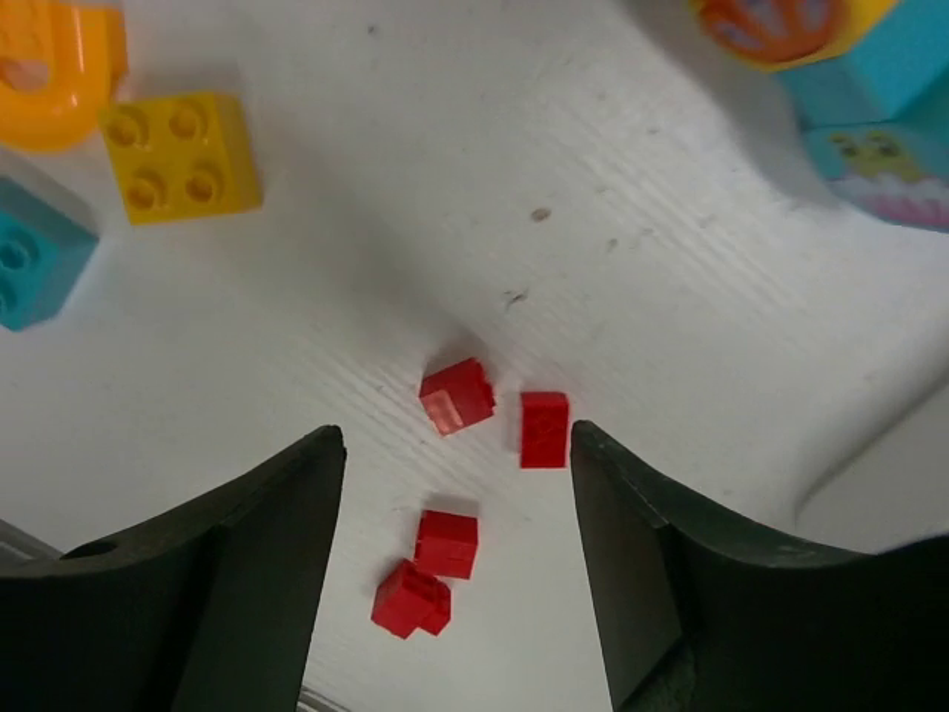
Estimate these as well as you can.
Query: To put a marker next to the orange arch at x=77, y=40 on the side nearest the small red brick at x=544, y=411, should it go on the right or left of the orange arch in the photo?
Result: Right
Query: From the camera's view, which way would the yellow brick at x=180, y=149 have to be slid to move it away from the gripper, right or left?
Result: Left
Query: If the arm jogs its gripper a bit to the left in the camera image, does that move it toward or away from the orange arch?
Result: Toward
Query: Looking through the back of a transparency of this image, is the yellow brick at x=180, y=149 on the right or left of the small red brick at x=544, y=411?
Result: Right
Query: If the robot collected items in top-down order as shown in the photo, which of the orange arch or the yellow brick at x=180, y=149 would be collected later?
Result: The yellow brick
